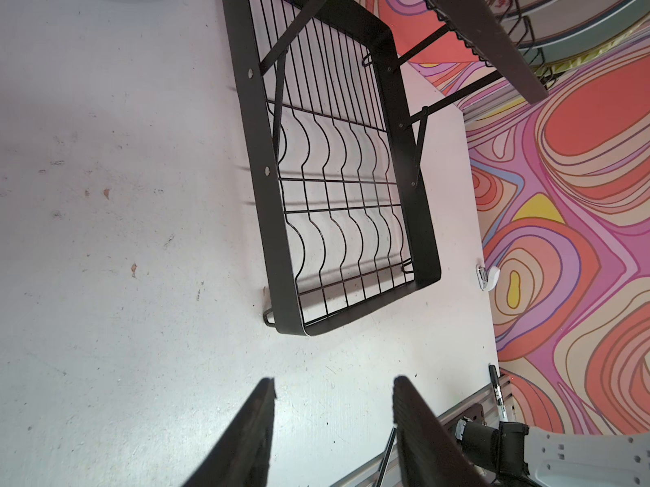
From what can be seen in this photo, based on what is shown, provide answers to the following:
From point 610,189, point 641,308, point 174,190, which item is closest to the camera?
point 174,190

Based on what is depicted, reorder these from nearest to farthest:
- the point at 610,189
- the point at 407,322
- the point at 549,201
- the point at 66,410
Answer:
the point at 66,410
the point at 407,322
the point at 610,189
the point at 549,201

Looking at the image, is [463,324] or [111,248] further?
[463,324]

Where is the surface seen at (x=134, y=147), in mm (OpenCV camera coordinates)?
(-172, -81, 252)

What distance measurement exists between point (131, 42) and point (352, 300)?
0.355m

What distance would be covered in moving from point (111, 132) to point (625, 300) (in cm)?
91.5

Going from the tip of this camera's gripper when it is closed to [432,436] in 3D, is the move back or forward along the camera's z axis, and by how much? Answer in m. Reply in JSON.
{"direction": "back", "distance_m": 0.029}

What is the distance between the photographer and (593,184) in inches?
24.30

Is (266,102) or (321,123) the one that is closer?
(266,102)

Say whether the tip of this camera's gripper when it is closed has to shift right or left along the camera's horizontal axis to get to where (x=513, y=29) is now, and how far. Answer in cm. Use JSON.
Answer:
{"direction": "right", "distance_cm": 13.7}

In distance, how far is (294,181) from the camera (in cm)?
33.7

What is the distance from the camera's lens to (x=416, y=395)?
0.081 metres

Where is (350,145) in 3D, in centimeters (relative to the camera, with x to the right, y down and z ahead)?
(4.0, -13.9, 40.8)

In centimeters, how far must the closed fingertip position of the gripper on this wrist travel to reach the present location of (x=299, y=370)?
24.9

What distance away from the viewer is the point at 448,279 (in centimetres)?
58.7

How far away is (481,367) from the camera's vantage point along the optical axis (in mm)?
623

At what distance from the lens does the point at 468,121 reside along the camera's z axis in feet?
2.810

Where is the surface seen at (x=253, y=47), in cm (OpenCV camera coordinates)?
(-6.8, -17.7, 26.4)

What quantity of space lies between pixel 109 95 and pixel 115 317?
180 millimetres

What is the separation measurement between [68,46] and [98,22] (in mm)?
36

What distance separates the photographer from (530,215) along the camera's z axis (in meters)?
0.710

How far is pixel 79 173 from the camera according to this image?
226 mm

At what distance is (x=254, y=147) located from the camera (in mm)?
283

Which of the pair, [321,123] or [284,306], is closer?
[284,306]

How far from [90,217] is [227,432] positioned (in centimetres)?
23.4

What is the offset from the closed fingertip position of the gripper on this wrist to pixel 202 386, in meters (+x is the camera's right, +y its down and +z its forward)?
(-0.115, 0.075, 0.164)

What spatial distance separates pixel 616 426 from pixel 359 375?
2.059ft
